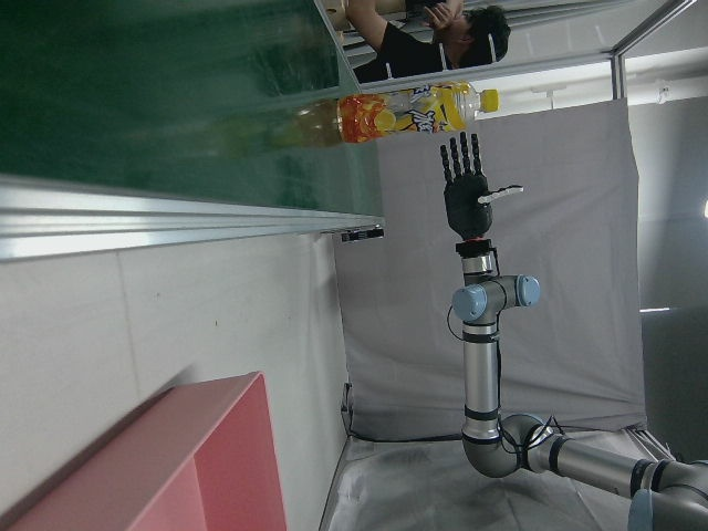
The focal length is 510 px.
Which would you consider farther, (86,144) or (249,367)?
(249,367)

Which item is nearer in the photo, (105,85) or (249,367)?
(105,85)

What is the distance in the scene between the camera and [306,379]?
46.18 inches

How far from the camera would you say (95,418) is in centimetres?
45.0

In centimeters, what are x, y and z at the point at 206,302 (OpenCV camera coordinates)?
(-20.3, 5.2, 69.6)

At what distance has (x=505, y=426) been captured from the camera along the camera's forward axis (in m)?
1.267

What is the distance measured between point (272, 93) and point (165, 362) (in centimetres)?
33.8

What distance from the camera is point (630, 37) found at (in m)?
1.407

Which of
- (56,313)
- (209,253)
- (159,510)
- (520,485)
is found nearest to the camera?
(56,313)

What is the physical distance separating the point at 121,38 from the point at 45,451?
0.343m

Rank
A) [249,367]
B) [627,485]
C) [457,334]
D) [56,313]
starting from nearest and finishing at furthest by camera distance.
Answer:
[56,313] < [249,367] < [627,485] < [457,334]

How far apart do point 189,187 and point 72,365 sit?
0.283 meters

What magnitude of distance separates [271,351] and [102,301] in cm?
49.2

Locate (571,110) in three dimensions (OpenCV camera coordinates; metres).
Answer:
(0.646, -0.462, 1.526)

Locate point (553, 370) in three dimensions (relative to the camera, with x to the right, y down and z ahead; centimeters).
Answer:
(62.4, 33.2, 160.7)

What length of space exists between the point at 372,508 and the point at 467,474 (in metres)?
0.306

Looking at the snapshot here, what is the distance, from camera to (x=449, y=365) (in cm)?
165.6

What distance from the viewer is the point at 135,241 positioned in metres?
0.182

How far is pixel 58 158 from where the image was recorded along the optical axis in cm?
14.6

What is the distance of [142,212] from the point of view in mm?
187

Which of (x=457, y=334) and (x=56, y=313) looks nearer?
(x=56, y=313)

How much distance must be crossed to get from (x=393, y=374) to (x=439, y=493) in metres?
0.447

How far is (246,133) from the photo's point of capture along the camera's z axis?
1.039 feet
